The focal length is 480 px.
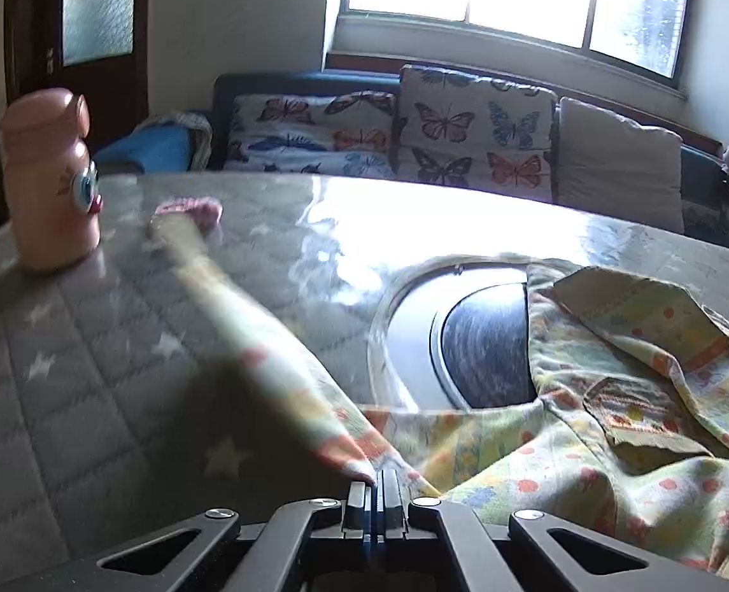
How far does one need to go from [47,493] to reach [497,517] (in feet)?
0.65

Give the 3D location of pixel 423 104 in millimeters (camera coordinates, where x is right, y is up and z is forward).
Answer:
(212, 724, 1663)

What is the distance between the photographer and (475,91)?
1627 mm

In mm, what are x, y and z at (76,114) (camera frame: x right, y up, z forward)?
(-233, 158, 316)

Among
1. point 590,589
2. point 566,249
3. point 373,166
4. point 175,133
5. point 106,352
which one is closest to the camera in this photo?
point 590,589

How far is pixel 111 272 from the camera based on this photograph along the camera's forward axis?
1.147 ft

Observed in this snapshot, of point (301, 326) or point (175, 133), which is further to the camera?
point (175, 133)

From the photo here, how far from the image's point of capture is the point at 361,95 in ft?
5.51

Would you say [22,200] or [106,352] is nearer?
[106,352]

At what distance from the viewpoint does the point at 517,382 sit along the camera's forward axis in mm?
276

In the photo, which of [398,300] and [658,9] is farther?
[658,9]

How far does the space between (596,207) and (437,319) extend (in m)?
1.66

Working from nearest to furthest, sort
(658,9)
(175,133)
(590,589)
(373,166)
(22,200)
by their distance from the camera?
1. (590,589)
2. (22,200)
3. (175,133)
4. (373,166)
5. (658,9)

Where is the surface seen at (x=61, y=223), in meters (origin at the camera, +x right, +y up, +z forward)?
(-0.253, 0.071, 0.338)

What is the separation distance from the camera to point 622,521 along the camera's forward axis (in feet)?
0.51

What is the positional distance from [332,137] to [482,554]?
1.72 meters

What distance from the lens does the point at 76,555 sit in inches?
5.79

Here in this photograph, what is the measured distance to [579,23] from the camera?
2246 millimetres

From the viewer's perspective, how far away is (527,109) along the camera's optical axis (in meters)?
1.64

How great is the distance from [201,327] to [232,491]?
13.1 cm

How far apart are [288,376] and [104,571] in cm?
13.6

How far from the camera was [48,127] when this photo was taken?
0.30 meters

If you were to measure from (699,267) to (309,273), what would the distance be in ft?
1.60
